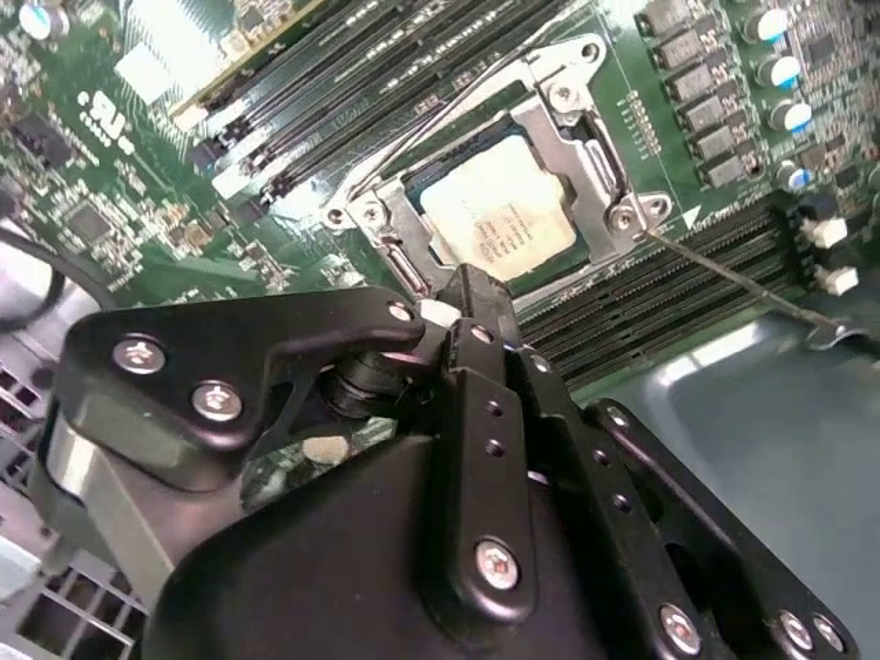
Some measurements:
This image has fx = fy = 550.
If I tell someone standing where the camera is to look right of the cpu to find the thin lever, is that correct advice? Answer in JSON.
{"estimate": "yes"}

Reading the scene right to left like a line of text, which comes first, the thin lever or the cpu? Answer in JSON.
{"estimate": "the thin lever"}

